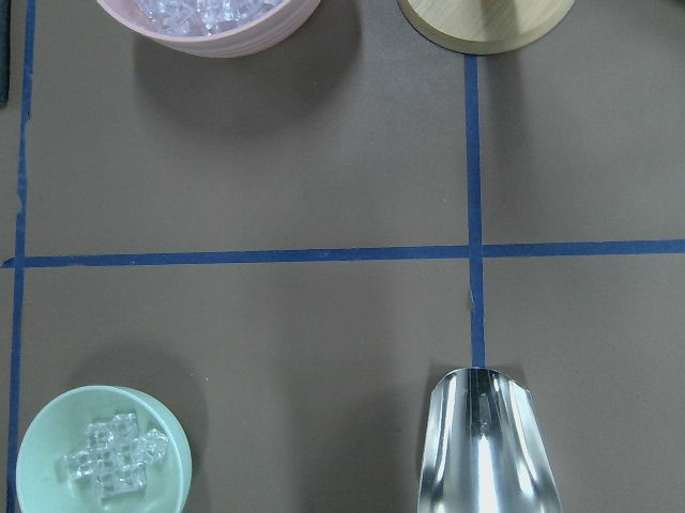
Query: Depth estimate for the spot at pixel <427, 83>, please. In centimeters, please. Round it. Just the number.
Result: 40
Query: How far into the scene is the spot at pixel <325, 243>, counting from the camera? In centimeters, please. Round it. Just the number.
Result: 41
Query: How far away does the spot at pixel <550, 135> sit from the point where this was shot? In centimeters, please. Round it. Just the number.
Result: 38
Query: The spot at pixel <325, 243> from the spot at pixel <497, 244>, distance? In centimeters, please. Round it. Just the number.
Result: 14
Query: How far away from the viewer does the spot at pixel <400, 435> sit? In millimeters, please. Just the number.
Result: 385
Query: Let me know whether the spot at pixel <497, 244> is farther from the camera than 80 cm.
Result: no
